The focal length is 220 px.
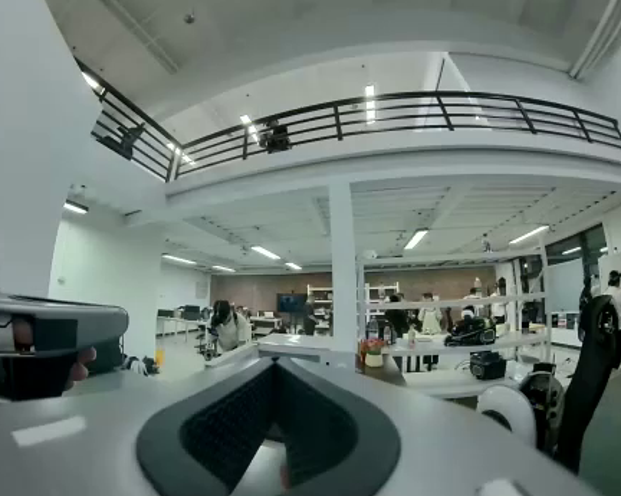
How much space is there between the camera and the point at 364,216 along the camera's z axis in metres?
3.571

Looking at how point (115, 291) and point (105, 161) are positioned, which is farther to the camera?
point (115, 291)

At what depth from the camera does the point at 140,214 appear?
9.571 feet

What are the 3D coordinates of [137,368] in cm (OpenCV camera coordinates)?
(-261.4, 185.9, 241.0)

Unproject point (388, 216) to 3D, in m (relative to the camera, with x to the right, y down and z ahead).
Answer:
(1.293, -0.523, 3.536)

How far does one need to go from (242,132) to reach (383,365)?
10.866 feet

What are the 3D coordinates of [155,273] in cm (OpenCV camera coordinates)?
(-307.0, 49.6, 365.9)

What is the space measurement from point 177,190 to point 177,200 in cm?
13.9

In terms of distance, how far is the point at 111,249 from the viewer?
8.931 ft

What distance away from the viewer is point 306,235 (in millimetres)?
4512

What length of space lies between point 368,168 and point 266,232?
2714mm

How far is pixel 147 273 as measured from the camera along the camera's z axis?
3447 millimetres

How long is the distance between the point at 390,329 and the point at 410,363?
283.6 centimetres

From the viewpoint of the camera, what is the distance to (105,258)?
8.531 feet

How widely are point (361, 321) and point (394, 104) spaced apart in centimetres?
257.7

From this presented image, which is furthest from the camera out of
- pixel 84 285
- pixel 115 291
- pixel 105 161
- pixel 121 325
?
pixel 115 291

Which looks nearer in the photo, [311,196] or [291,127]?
[311,196]

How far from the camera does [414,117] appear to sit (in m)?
2.268

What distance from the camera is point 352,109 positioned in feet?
8.360

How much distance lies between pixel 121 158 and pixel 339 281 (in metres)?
2.887

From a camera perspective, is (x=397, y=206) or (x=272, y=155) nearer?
(x=272, y=155)

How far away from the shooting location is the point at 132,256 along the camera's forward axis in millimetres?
3156

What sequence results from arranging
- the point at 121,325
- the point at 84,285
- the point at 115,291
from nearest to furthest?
1. the point at 121,325
2. the point at 84,285
3. the point at 115,291
